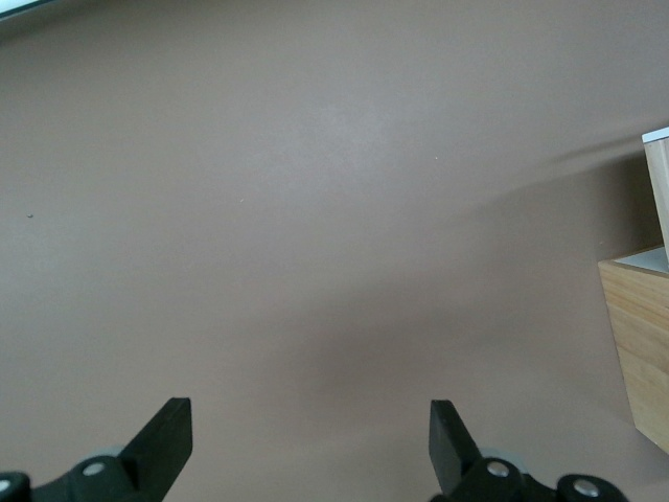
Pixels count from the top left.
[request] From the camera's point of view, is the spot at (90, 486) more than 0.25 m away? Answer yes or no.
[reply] no
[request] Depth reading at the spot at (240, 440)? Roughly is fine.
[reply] 0.62 m
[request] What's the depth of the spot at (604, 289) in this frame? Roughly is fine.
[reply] 0.56 m
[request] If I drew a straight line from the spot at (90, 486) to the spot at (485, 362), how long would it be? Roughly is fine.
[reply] 0.57 m
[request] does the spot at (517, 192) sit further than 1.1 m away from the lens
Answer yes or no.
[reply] no
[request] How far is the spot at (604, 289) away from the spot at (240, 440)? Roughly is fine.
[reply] 0.58 m
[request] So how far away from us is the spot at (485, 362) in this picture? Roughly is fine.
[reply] 0.58 m
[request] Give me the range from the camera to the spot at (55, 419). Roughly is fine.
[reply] 0.63 m
